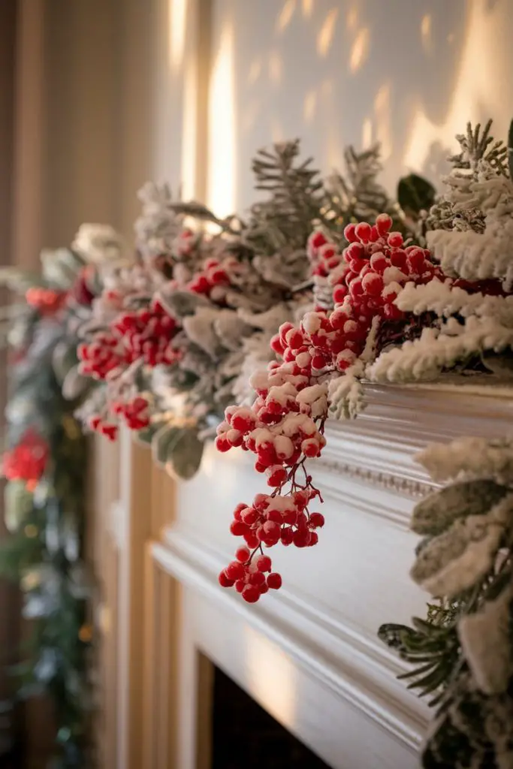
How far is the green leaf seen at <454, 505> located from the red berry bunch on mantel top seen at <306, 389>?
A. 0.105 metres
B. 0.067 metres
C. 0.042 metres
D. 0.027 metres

A

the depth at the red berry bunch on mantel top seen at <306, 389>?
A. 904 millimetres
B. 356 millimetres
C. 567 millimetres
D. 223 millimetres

C

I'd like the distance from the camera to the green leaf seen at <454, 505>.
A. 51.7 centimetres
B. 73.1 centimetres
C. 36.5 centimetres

A

